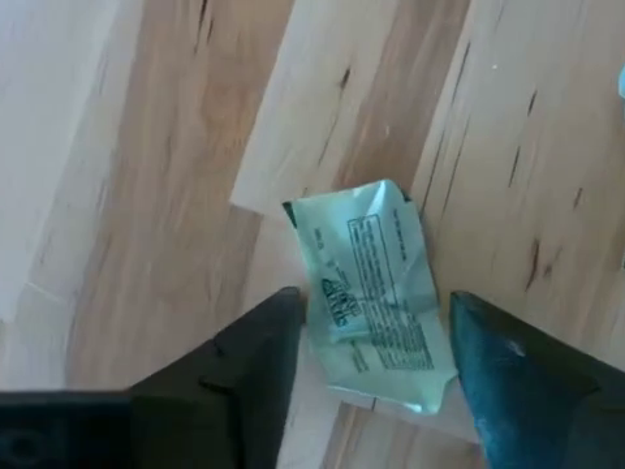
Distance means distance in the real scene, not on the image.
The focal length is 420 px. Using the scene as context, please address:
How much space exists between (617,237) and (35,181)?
0.503ft

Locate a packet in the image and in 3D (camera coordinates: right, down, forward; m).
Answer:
(376, 310), at (0.017, 0.019, 0.107)

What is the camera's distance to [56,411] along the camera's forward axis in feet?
0.120

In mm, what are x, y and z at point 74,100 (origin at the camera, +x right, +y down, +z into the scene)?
(-62, -35, 114)

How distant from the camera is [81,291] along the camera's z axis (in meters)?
0.114

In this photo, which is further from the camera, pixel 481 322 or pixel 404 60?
pixel 404 60

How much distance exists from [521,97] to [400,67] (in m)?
0.033

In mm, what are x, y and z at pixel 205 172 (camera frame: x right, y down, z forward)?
(-28, -16, 112)

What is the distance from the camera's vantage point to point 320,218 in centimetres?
10.8

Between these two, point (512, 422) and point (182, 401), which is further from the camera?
point (512, 422)

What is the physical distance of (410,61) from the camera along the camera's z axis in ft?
0.356

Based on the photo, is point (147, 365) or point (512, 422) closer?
point (512, 422)

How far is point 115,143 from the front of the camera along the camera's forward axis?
4.47 inches

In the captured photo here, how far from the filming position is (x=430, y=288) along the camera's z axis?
0.106 metres

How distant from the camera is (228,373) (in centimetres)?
6.5

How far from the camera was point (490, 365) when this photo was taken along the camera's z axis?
8.5 cm

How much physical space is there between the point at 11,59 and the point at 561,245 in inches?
5.99

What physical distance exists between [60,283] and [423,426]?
0.102 metres
